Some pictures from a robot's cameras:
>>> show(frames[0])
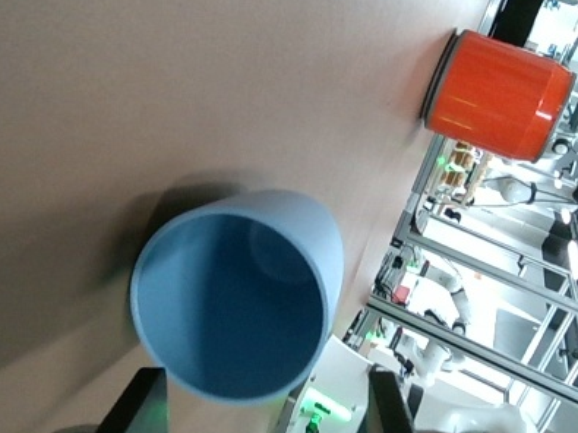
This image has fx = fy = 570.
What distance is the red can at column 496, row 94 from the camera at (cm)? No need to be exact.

90

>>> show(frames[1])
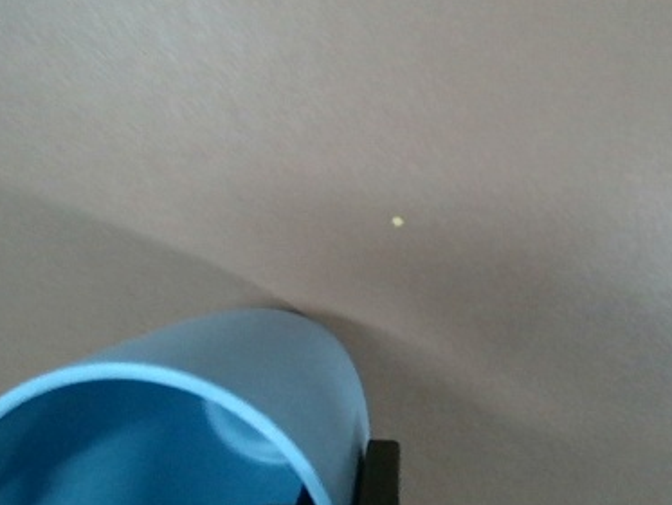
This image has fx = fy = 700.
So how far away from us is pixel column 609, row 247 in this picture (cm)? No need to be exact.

23

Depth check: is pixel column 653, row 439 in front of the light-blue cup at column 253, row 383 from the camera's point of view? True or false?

false

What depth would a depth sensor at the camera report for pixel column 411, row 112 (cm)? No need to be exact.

22

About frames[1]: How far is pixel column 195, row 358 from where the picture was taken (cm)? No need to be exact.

14

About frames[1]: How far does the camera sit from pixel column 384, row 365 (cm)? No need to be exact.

23

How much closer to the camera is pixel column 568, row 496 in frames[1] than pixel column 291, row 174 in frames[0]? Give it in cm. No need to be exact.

13

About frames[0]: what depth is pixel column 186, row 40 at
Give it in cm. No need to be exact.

19

